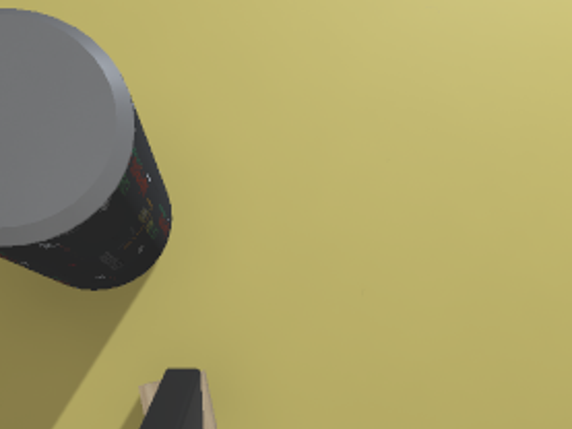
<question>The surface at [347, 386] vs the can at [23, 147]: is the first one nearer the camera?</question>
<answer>No</answer>
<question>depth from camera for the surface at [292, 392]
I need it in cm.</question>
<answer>It's roughly 27.5 centimetres from the lens.</answer>
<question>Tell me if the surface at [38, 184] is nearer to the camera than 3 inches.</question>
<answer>No</answer>
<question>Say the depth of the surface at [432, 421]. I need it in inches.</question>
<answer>Somewhere near 10.9 inches.</answer>
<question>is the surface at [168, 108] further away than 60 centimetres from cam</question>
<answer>No</answer>
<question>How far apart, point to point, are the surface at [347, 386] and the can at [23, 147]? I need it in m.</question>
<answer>Best guess: 0.177 metres.</answer>
